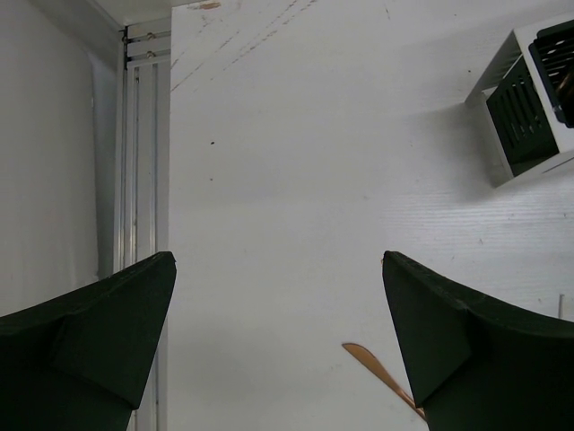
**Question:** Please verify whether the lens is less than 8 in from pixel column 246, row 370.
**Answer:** no

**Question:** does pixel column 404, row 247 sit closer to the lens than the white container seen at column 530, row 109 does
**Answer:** no

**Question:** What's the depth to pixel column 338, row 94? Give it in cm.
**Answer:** approximately 43.2 cm

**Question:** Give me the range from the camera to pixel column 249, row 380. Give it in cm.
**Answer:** approximately 40.2 cm

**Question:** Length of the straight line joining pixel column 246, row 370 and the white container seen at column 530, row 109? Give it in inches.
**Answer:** approximately 15.2 in

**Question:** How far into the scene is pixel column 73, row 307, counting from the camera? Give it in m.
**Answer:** approximately 0.087 m

